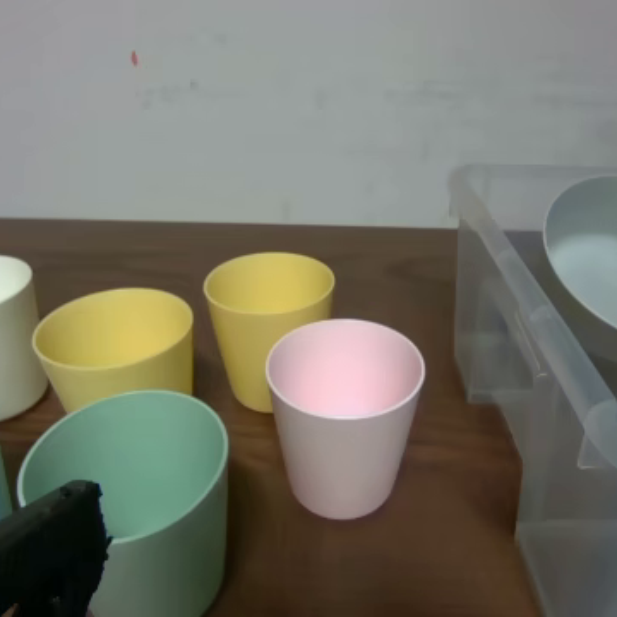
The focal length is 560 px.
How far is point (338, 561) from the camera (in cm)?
26.8
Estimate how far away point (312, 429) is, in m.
0.241
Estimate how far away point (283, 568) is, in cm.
26.3
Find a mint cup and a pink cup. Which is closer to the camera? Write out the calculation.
Mint cup: pixel (143, 444), depth ~ 25.3 cm
Pink cup: pixel (345, 362), depth ~ 30.4 cm
Depths: 25.3 < 30.4
Answer: mint cup
